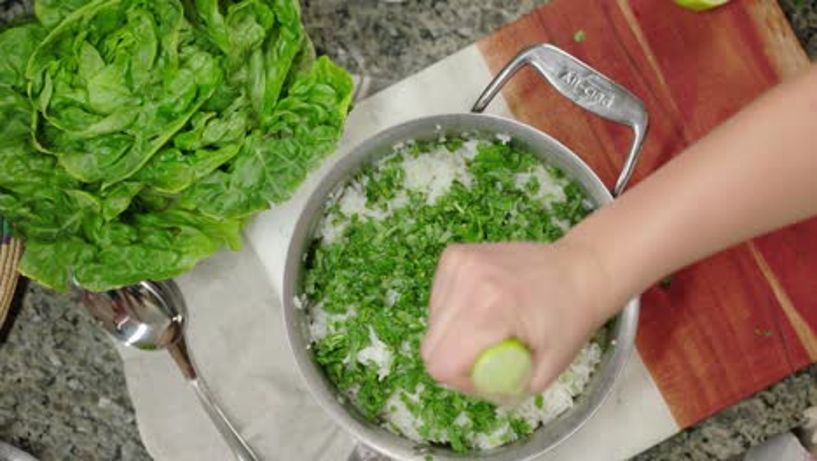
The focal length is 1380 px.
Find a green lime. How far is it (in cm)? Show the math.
Pixel: (503, 371)
Edges: (480, 395), (526, 346)
Apparent size = √((526 − 480)² + (395 − 346)²) = 67 px
Real size ≈ 3.7 cm
Depth = focal length × real size / apparent size = 1380 × 3.7 / 67 = 76.2 cm
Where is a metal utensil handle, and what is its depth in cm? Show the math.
Pixel: (580, 95)
Edges: (514, 58), (645, 133)
Apparent size = √((645 − 514)² + (133 − 58)²) = 151 px
Real size ≈ 10.7 cm
Depth = focal length × real size / apparent size = 1380 × 10.7 / 151 = 97.8 cm
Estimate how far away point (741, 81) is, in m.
1.04
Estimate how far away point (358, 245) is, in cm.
98.3
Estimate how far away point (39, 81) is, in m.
0.96
